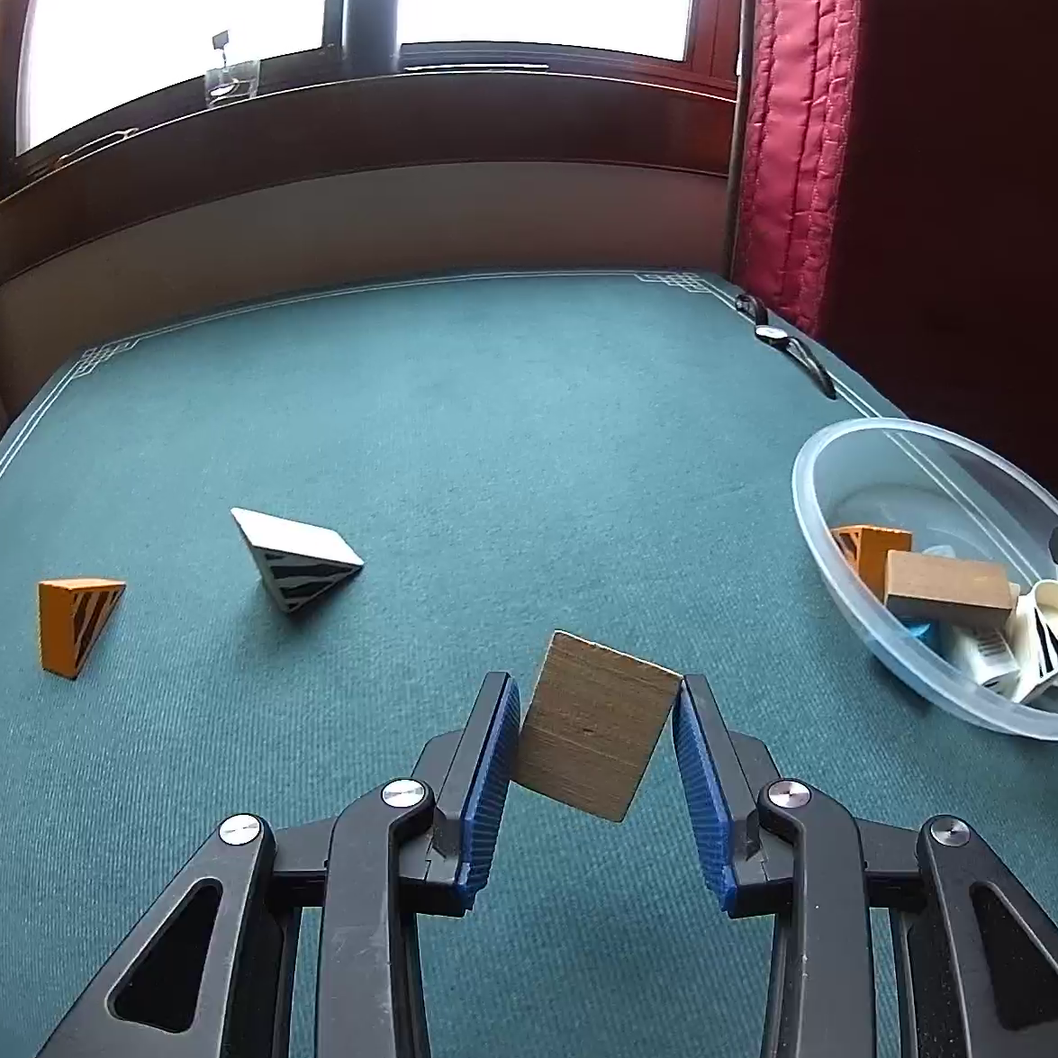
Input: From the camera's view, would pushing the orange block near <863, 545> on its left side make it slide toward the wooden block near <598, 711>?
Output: No.
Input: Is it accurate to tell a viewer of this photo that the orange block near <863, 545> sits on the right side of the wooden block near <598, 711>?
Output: Yes.
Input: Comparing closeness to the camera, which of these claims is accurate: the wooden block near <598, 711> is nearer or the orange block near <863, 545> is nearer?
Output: The wooden block is nearer.
